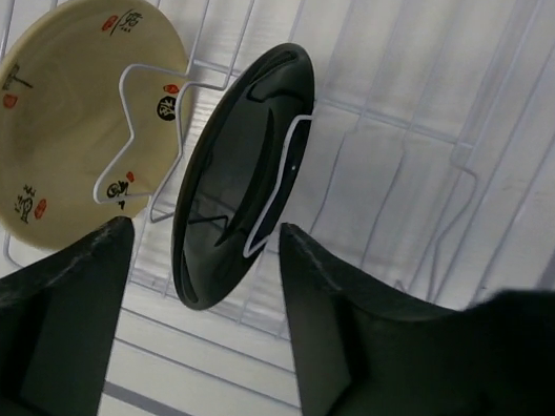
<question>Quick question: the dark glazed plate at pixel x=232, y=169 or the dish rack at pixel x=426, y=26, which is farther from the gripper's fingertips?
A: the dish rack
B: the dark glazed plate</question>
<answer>A</answer>
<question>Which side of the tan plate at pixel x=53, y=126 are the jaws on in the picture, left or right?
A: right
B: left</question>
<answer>A</answer>
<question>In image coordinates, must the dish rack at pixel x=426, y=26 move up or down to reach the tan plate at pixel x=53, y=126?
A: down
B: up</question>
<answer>A</answer>
